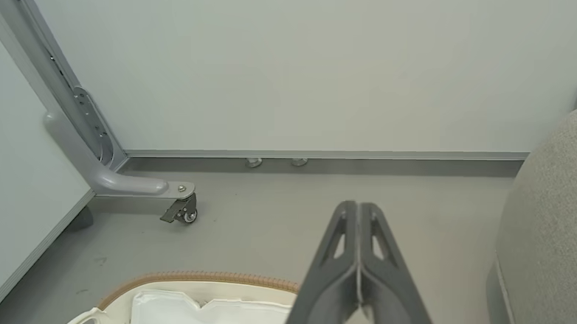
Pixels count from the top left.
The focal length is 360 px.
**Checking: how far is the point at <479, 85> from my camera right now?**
Roughly 0.581 meters.

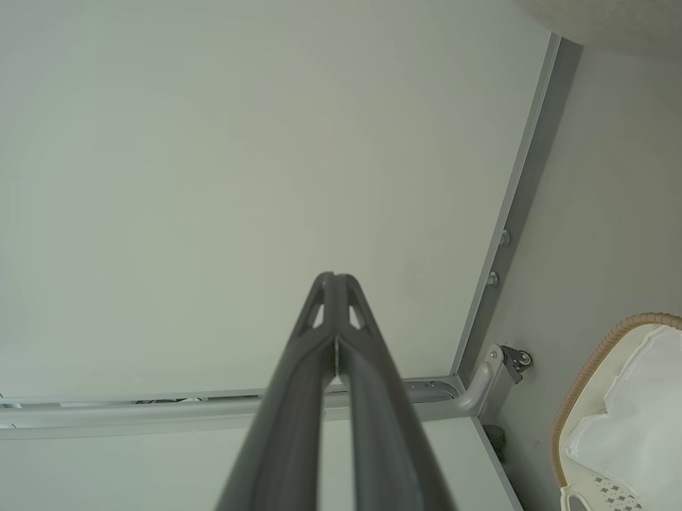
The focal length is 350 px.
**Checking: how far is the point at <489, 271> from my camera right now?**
Roughly 0.782 meters.

